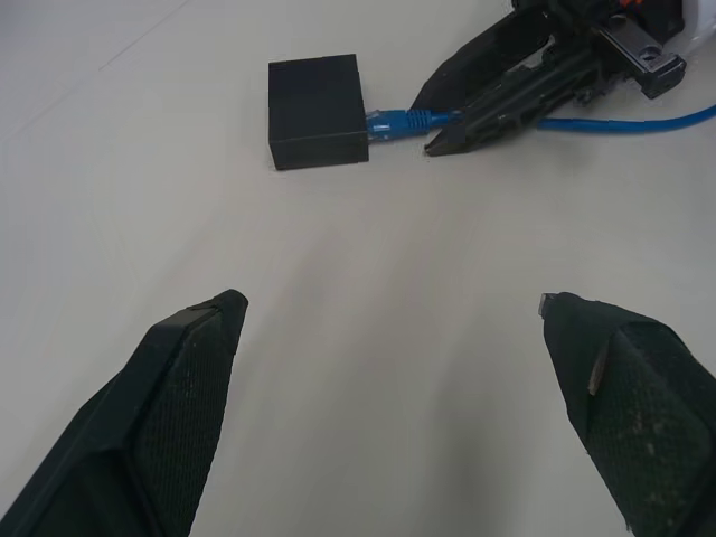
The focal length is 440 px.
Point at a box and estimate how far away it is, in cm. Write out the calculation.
Position in the image: (318, 111)
Edges: (268, 117), (364, 107)
Span in the image = √((364 − 268)² + (117 − 107)²) = 97 px
Real span ≈ 4.4 cm
Distance = focal length × real span ÷ span in the image = 440 × 4.4 ÷ 97 = 20.0 cm
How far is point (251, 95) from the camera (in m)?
0.229
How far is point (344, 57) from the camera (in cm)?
21.9
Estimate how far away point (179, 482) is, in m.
0.068
